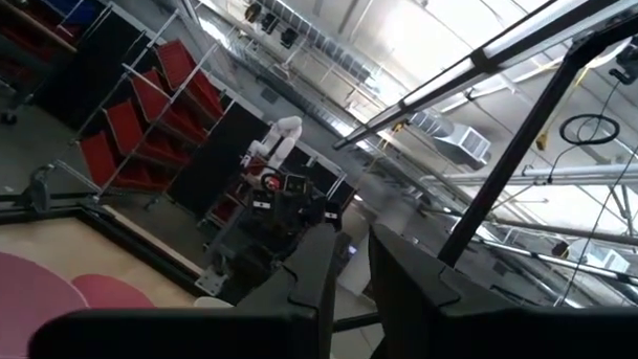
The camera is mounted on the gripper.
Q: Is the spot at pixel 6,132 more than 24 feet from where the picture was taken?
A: no
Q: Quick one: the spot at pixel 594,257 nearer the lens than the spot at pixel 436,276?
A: no
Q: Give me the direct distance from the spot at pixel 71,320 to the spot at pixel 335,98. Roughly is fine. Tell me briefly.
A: distance from the spot at pixel 71,320 to the spot at pixel 335,98 is roughly 15 feet
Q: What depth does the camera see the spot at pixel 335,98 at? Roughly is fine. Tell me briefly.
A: In camera coordinates, the spot at pixel 335,98 has a depth of 15 feet.
